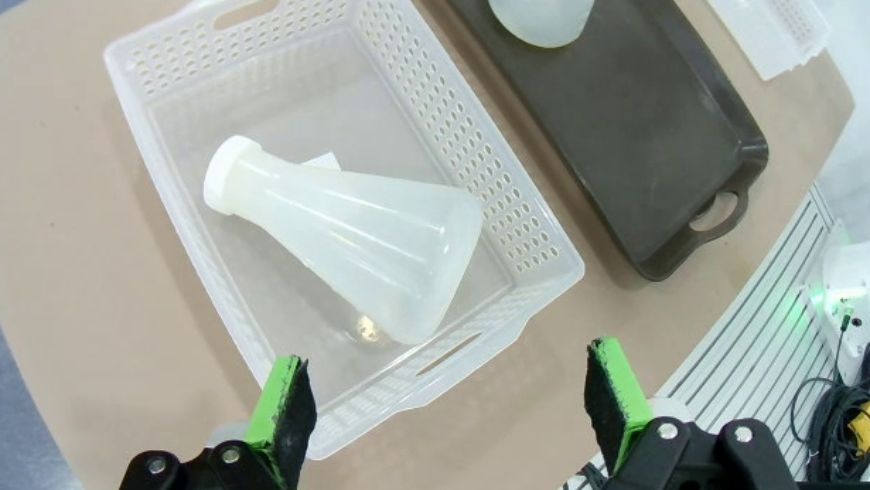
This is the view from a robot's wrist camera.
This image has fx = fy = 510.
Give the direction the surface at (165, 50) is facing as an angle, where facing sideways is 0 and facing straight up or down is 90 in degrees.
5
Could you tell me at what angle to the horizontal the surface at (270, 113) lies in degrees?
1
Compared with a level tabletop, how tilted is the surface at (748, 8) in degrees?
86
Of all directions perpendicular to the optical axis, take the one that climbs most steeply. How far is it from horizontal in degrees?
22
